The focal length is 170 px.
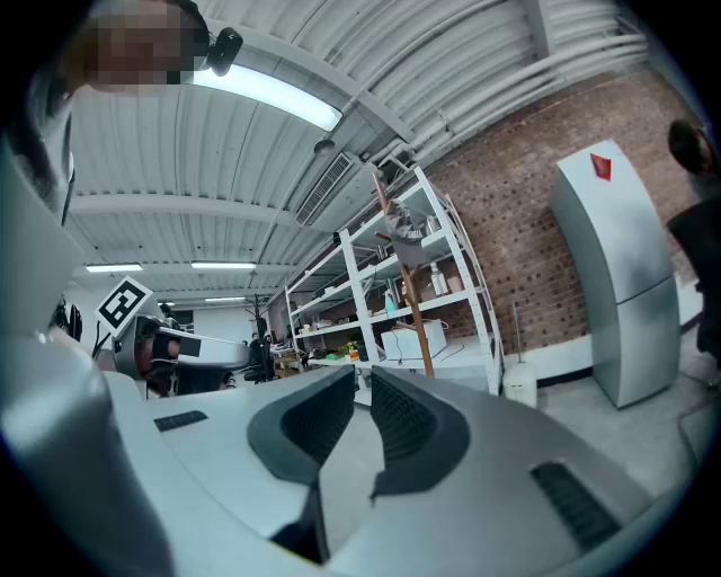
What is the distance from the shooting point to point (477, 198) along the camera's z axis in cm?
136.1

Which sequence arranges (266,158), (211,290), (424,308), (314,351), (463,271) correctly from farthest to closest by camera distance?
1. (211,290)
2. (314,351)
3. (266,158)
4. (424,308)
5. (463,271)

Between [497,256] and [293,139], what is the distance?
2.309 metres

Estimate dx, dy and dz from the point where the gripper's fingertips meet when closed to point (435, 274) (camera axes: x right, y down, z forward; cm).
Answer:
(52.5, -12.7, 102.9)

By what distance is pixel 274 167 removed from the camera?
5.426 feet

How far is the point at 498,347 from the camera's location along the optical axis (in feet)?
3.519

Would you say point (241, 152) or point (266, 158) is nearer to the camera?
point (241, 152)

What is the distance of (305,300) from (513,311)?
387.7 cm

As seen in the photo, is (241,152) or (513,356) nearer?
(513,356)

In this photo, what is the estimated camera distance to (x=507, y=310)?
4.001ft

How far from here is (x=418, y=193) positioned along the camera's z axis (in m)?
1.200

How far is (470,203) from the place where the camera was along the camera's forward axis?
4.647 feet

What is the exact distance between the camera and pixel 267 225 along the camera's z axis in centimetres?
267.3

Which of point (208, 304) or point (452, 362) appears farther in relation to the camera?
point (208, 304)

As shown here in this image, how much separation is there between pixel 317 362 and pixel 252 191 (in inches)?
102.14

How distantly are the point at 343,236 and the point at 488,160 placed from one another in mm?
1704

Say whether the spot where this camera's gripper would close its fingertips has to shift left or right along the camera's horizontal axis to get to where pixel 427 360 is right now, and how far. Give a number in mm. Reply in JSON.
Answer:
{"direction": "right", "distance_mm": 268}

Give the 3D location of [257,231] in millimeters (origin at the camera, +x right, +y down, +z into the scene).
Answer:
(-1878, -964, 2725)

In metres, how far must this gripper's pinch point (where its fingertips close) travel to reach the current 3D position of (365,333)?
1.512

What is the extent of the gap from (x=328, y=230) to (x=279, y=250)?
1.615 metres

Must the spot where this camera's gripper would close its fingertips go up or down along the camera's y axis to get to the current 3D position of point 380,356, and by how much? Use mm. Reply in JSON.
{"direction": "down", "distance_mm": 626}

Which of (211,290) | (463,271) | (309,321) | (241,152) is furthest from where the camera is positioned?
(211,290)

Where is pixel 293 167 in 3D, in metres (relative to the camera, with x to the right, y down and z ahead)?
(-0.824, -1.428, 1.746)

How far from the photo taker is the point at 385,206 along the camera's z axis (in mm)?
759

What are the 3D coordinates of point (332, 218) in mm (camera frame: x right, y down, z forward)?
(-426, -1001, 2430)

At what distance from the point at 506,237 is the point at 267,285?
6264 millimetres

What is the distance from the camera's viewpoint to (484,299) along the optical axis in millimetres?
1253
